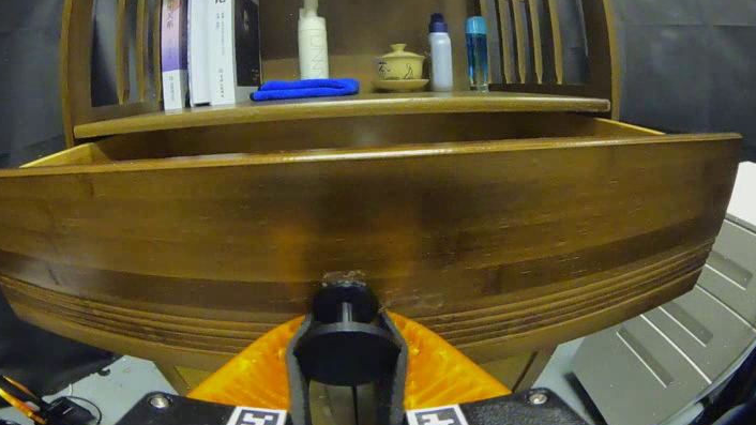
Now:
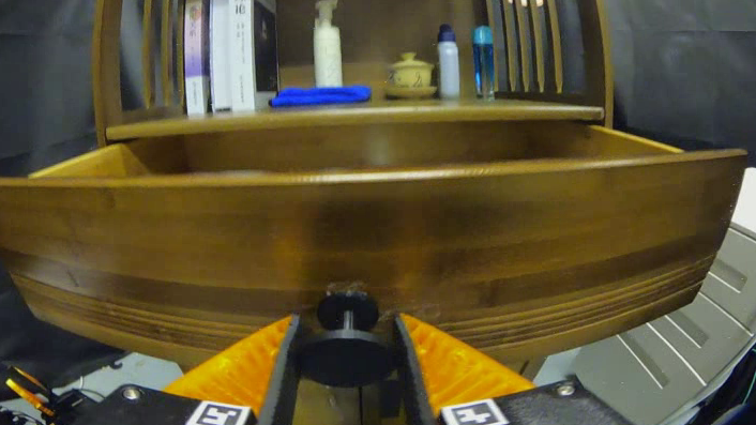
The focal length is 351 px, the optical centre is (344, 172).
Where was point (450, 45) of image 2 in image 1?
[442, 35]
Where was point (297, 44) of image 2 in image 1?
[280, 37]
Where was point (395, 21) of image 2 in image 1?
[384, 14]
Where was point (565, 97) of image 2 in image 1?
[566, 89]
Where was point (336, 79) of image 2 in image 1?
[322, 72]
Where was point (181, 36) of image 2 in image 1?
[158, 29]
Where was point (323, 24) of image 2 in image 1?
[309, 14]
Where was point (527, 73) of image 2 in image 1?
[523, 65]
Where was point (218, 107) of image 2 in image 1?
[197, 102]
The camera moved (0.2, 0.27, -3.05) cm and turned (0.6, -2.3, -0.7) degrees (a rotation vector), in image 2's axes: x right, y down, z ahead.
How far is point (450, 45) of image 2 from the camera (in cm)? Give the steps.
In image 1: (442, 35)
Lens distortion: too large to triangulate
Estimated depth ≈ 50.0 cm
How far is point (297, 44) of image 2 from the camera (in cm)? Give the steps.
In image 1: (280, 37)
Lens distortion: too large to triangulate
Estimated depth ≈ 60.9 cm
